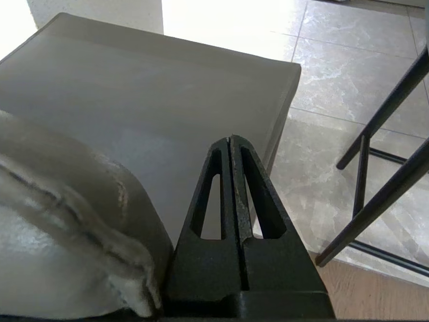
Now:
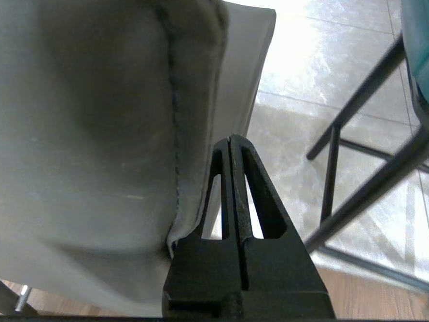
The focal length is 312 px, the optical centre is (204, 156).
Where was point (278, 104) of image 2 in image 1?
[308, 119]
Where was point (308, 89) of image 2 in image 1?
[337, 106]
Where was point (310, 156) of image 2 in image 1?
[339, 166]
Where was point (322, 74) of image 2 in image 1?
[350, 93]
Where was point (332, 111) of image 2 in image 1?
[360, 127]
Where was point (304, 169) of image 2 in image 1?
[334, 177]
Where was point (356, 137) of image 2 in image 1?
[385, 150]
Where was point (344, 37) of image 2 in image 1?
[370, 61]
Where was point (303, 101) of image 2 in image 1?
[333, 117]
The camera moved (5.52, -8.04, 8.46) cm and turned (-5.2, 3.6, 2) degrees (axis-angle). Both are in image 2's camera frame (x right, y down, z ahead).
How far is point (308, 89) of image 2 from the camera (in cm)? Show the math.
In image 1: (337, 106)
Lens distortion: small
Corrected for the turn = (337, 106) rotated by (5.2, -3.6, -2) degrees = (314, 74)
Parallax in y = 74 - 89 = -15 px
Pixels from centre = 74 - 156 = -82 px
Depth = (focal length * move down - pixels from centre * move ahead) / parallax = (312 * (-8.04) - (-82) * 8.46) / (-15) = (-2508.48 - (-693.72)) / (-15) = -1814.76 / (-15) = 121.0 cm
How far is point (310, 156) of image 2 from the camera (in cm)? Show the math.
In image 1: (339, 166)
Lens distortion: small
Corrected for the turn = (339, 166) rotated by (5.2, -3.6, -2) degrees = (316, 133)
Parallax in y = 133 - 156 = -23 px
Pixels from centre = 133 - 156 = -23 px
Depth = (focal length * move down - pixels from centre * move ahead) / parallax = (312 * (-8.04) - (-23) * 8.46) / (-23) = (-2508.48 - (-194.58)) / (-23) = -2313.9 / (-23) = 100.6 cm
